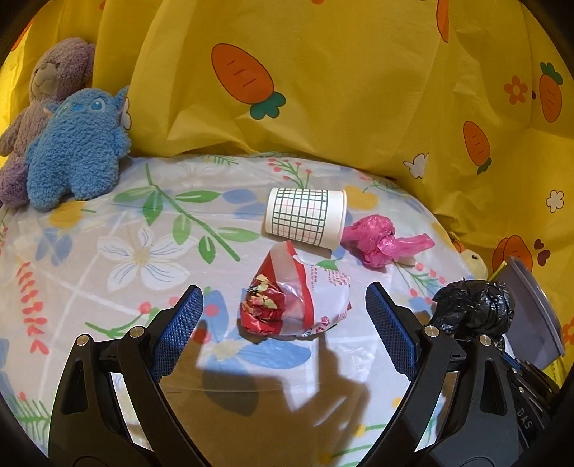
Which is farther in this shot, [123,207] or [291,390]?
[123,207]

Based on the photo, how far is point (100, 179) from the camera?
21.0 centimetres

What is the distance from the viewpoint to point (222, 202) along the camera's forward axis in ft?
0.872

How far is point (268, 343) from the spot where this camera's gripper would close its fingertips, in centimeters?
5.7

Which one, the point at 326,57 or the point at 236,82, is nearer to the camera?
the point at 326,57

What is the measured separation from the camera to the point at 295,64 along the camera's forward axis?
28.7cm

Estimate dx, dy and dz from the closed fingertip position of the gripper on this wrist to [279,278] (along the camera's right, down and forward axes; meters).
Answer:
(-0.003, -0.004, 0.005)

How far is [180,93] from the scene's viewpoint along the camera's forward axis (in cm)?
24.2

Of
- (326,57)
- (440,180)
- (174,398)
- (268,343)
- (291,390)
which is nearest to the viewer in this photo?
(174,398)

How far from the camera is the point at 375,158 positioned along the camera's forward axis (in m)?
0.356

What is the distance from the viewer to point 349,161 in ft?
1.250

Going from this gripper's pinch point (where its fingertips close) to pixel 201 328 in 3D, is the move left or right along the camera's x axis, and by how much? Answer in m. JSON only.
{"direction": "left", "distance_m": 0.063}

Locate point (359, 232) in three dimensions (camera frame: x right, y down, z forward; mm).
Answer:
(83, 4, 232)

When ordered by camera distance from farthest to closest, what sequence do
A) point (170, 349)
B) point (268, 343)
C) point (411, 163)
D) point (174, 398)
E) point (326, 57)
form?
point (411, 163)
point (326, 57)
point (268, 343)
point (174, 398)
point (170, 349)

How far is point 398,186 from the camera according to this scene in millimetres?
402

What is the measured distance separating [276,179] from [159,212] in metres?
0.175

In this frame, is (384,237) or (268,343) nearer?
(268,343)

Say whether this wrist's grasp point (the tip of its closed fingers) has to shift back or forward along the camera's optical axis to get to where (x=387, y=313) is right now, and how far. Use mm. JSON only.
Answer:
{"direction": "back", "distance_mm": 46}

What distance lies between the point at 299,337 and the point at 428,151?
378mm

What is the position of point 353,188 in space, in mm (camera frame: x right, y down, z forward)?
(117, -69, 354)

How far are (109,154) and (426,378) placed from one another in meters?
0.368

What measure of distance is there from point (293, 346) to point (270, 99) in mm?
371

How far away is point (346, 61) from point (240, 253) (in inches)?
12.35

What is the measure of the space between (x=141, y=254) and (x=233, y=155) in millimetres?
245

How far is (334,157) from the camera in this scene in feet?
1.251

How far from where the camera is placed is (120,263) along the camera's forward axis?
16.5 cm

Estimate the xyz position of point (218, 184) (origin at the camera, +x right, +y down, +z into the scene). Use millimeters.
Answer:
(-91, -62, 288)
